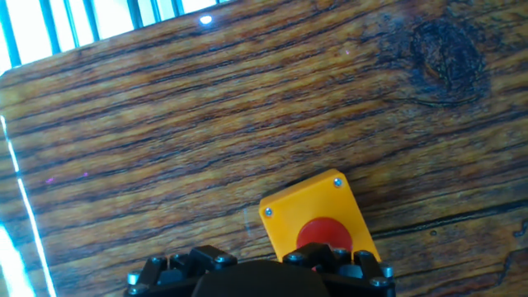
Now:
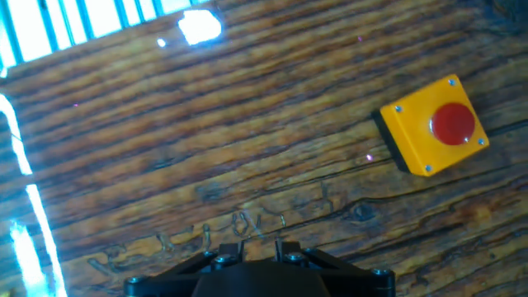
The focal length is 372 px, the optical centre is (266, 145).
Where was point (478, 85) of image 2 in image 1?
[396, 168]
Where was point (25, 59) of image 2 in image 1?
out of view
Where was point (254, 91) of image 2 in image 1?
[123, 161]
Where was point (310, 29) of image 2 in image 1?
[193, 91]
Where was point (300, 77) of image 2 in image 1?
[179, 148]
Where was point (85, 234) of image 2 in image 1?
out of view
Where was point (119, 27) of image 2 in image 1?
out of view
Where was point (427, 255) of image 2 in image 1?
out of view
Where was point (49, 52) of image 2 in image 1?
out of view
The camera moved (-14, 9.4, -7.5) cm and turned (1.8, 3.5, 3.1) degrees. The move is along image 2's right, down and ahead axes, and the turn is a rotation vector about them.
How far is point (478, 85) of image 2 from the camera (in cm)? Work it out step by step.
In image 1: (396, 168)
Lens distortion: small
With the camera's turn undone = (396, 168) rotated by (-1.8, -3.5, -3.1) degrees = (373, 173)
Shift in x = 373 − 478 = -105 px
Pixels from centre = 373 − 266 = 107 px
Depth = (focal length × move right − pixels from centre × move ahead) ÷ shift = (372 × (-14) − 107 × (-7.5)) ÷ (-105) = (-5208 − (-802.5)) ÷ (-105) = -4405.5 ÷ (-105) = 42.0 cm
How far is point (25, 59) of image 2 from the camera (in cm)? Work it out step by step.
In image 1: out of view, so can't triangulate
Estimated depth ≈ 40.0 cm
